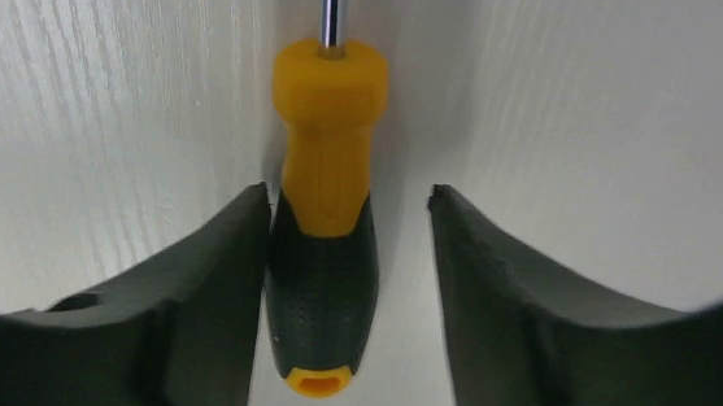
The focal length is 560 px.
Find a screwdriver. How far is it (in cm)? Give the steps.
Location: (330, 75)
Edges: (276, 106), (383, 110)
Size in the image = sqrt((383 - 276)**2 + (110 - 106)**2) = 107 px
Actual size ~ 2.5 cm
Distance from the camera = focal length * actual size / size in the image = 560 * 2.5 / 107 = 13.1 cm
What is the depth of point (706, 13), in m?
0.14
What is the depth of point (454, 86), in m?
0.15
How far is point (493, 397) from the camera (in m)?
0.08
